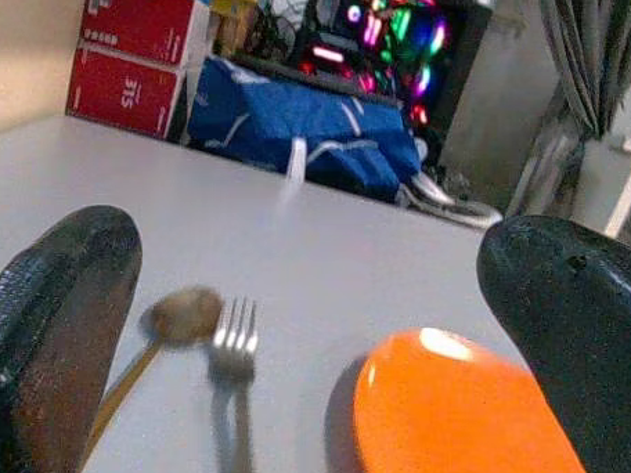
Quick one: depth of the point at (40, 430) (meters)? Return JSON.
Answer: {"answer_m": 0.063}
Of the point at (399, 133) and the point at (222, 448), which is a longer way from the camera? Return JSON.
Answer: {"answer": "point at (399, 133)"}
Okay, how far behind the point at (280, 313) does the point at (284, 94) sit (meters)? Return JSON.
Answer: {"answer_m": 0.435}
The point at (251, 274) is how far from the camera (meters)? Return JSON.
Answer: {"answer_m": 0.447}
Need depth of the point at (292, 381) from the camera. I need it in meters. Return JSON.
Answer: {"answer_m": 0.325}
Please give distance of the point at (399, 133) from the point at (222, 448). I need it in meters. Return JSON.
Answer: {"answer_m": 0.723}
